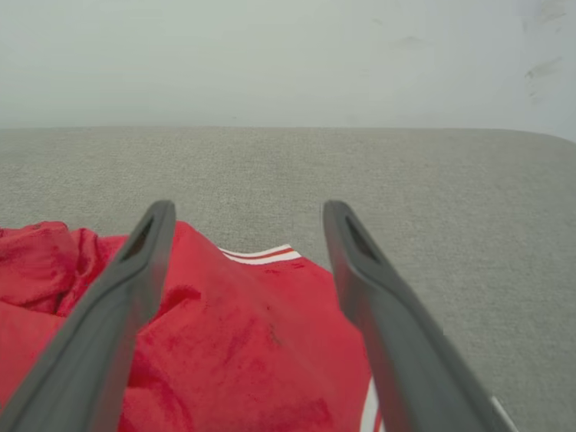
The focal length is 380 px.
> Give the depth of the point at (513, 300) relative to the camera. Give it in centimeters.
27.4
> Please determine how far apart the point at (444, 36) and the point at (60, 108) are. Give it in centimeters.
65.2
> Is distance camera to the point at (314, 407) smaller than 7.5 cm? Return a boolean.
False
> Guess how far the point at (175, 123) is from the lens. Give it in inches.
25.4
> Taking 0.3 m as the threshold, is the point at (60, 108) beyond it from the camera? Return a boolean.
True
